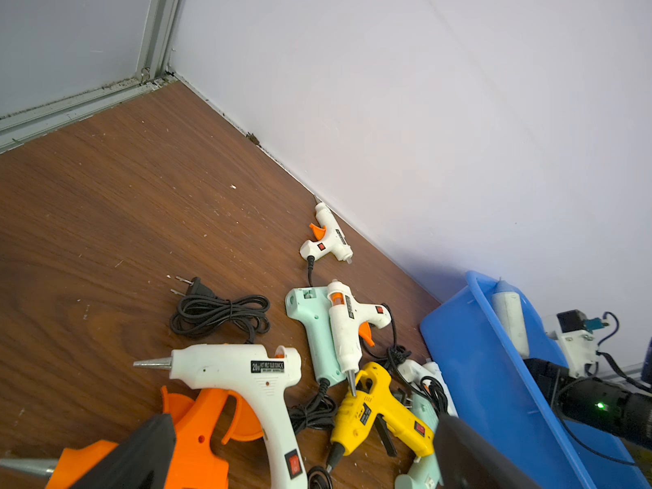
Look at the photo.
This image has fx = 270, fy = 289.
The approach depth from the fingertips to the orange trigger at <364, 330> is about 21.0 cm.
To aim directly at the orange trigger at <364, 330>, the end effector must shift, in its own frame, down.
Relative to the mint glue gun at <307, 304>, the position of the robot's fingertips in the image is lower.
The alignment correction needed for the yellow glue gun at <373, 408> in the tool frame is 8.1 cm to the right and 17.8 cm down.
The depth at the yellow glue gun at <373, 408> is 29.9 cm.
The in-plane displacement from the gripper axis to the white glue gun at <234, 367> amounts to 4.8 cm to the left and 7.0 cm down.
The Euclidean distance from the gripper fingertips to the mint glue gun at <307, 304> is 23.3 cm.
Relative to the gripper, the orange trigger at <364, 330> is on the right.
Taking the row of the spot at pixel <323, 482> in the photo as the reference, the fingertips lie above it.
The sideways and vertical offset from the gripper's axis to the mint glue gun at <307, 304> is 1.1 cm to the right and 10.1 cm down.
